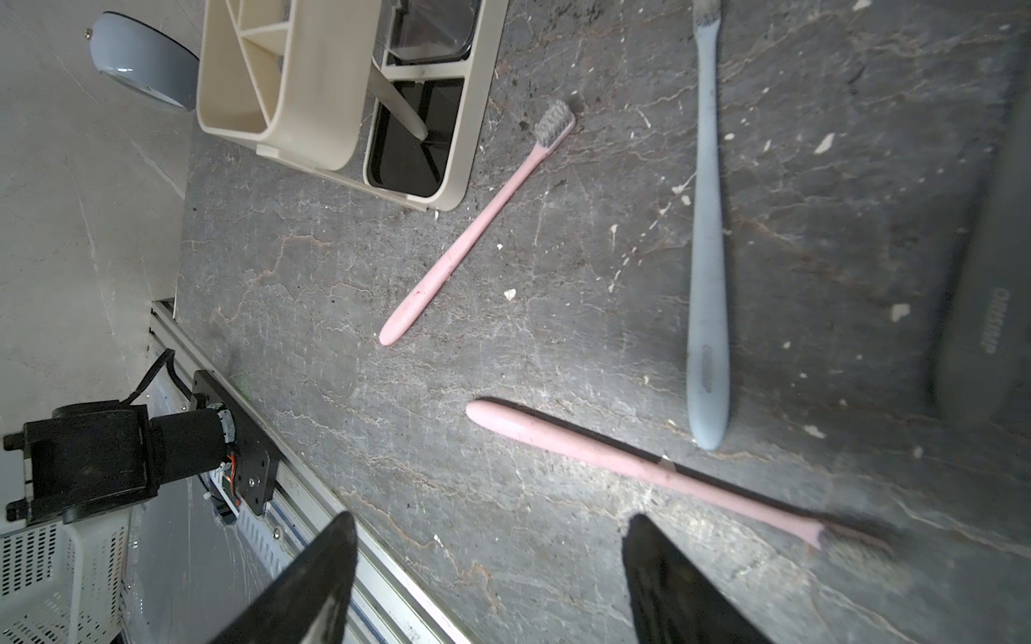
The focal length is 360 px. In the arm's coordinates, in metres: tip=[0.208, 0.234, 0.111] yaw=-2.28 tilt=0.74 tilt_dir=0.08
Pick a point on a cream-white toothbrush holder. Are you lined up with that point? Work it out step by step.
Cream-white toothbrush holder: at (312, 100)
Spot straight below the gripper: (608, 439)
Error right in the image ≈ -0.084 m
Error up in the image ≈ 0.133 m
Image right, in the arm's axes = (cos(yaw), sin(yaw)) = (cos(-2.28), sin(-2.28)) = (-0.651, -0.759)
Image up, in the arm's axes = (-sin(yaw), cos(yaw)) = (0.759, -0.651)
Move = error right · image right + error up · image up = -0.084 · (-0.651, -0.759) + 0.133 · (0.759, -0.651) = (0.156, -0.023) m
Goal = tip + move = (0.208, 0.234) + (0.156, -0.023) = (0.364, 0.211) m
Distance to move = √(0.156² + (-0.023)²) = 0.158 m
Lined up (within 0.02 m)? 0.158 ≥ 0.02, so no
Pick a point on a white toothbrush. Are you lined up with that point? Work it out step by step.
White toothbrush: at (398, 106)
Spot straight below the gripper: (608, 439)
Error right in the image ≈ -0.101 m
Error up in the image ≈ 0.165 m
Image right, in the arm's axes = (cos(yaw), sin(yaw)) = (cos(-2.28), sin(-2.28)) = (-0.651, -0.759)
Image up, in the arm's axes = (-sin(yaw), cos(yaw)) = (0.759, -0.651)
Move = error right · image right + error up · image up = -0.101 · (-0.651, -0.759) + 0.165 · (0.759, -0.651) = (0.191, -0.031) m
Goal = tip + move = (0.208, 0.234) + (0.191, -0.031) = (0.399, 0.203) m
Distance to move = √(0.191² + (-0.031)²) = 0.193 m
Lined up (within 0.02 m)? 0.193 ≥ 0.02, so no
